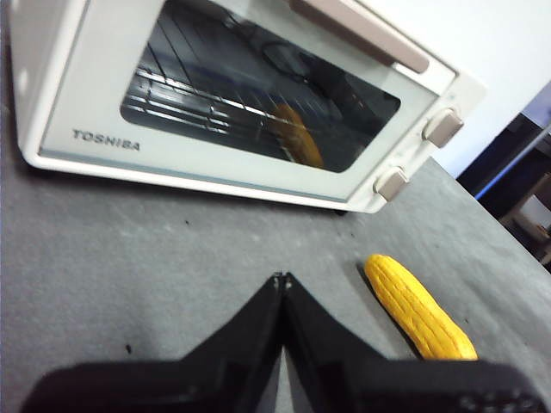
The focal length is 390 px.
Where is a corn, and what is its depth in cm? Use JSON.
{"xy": [417, 305], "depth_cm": 35.4}
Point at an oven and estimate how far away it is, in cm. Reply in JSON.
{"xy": [95, 85], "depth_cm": 21.6}
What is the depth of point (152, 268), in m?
0.258
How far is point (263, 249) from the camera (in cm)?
33.9
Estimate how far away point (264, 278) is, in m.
0.312
